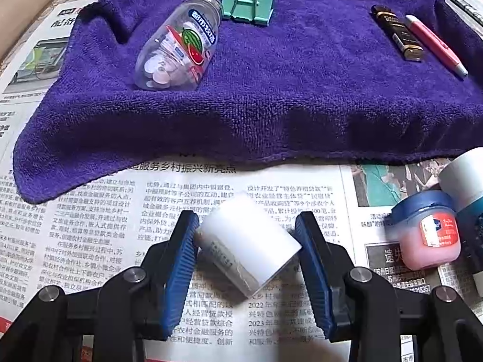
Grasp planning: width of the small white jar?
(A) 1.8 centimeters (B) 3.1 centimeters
B
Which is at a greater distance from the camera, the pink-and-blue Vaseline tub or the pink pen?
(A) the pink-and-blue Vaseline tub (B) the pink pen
B
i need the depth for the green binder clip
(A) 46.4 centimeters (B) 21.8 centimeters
B
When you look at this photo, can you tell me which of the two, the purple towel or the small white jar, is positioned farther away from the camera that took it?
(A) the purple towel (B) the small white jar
A
